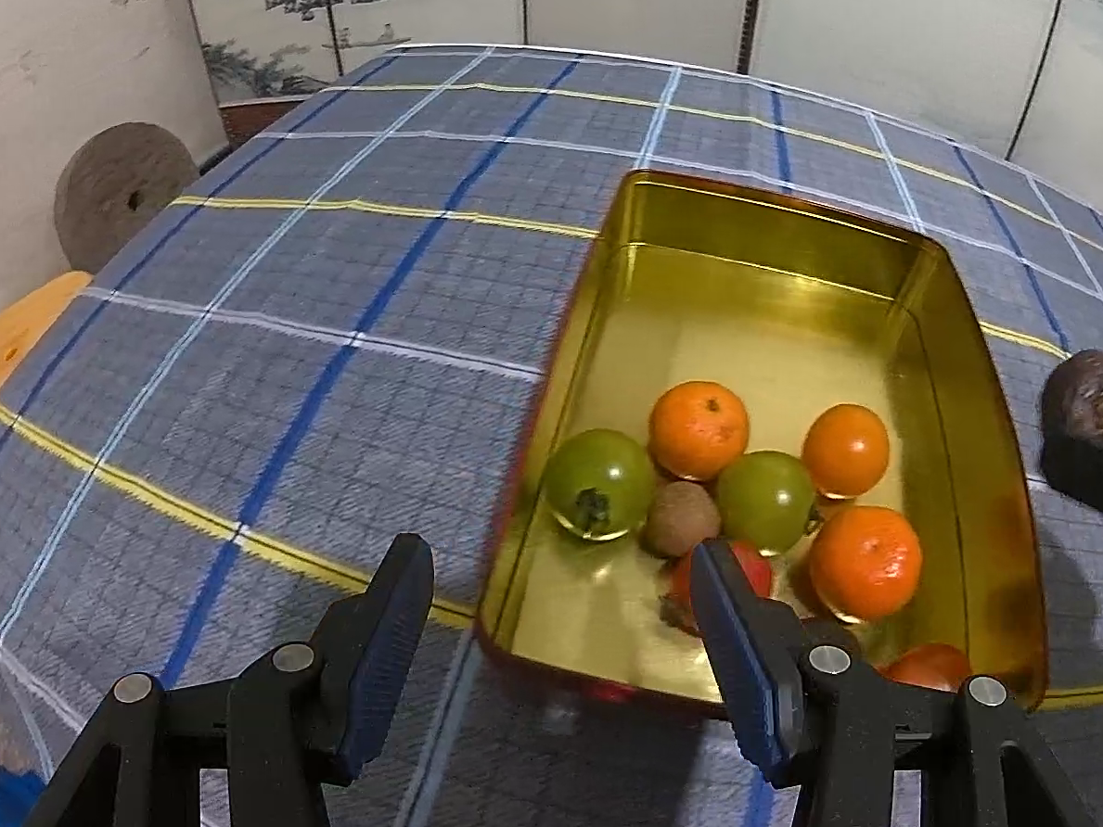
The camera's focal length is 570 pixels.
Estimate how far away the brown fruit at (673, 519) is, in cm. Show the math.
Physical span: about 2.5 cm
Edge pixels: (645, 536), (710, 498)
Span in pixels = sqrt((710 - 645)^2 + (536 - 498)^2) = 75 px
Distance = focal length * physical span / span in pixels = 570 * 2.5 / 75 = 19.0 cm
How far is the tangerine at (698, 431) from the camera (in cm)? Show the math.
Physical span: about 3.6 cm
Edge pixels: (649, 431), (749, 431)
Span in pixels = 749 - 649 = 100 px
Distance = focal length * physical span / span in pixels = 570 * 3.6 / 100 = 20.5 cm
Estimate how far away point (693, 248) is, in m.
0.292
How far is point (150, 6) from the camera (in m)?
0.979
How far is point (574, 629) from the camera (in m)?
0.176
